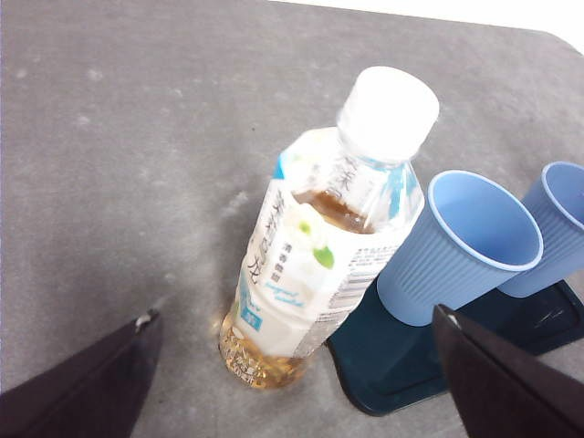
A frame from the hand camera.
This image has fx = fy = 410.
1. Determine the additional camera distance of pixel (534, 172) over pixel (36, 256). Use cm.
About 25.4 cm.
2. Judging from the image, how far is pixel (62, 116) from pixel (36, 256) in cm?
About 15.0 cm.
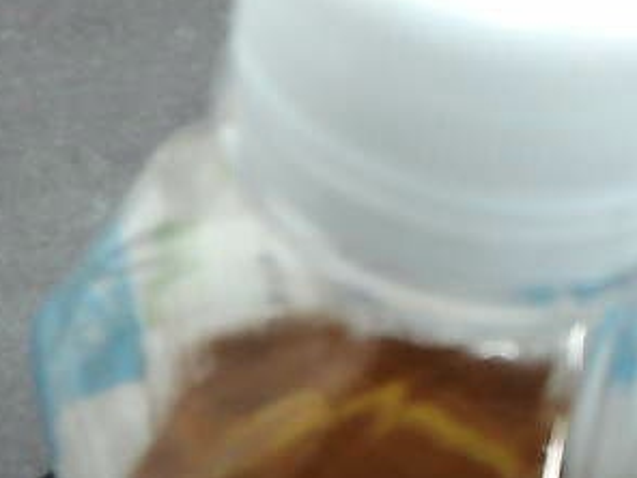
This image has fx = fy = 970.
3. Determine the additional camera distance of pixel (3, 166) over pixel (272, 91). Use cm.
About 9.2 cm.
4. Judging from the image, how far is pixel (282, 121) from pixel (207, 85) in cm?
About 12.2 cm.
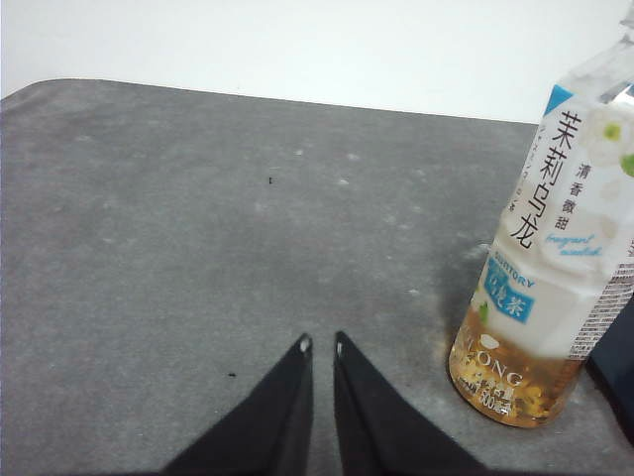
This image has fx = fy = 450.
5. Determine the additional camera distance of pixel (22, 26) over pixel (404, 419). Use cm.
About 54.5 cm.
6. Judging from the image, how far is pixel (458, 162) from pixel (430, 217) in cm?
About 15.9 cm.
